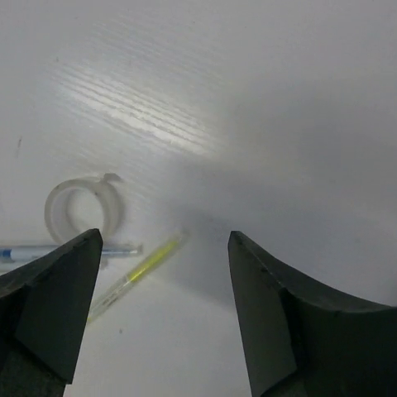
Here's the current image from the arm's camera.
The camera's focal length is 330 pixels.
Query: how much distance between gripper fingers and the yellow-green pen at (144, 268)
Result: 10.1 centimetres from the fingertips.
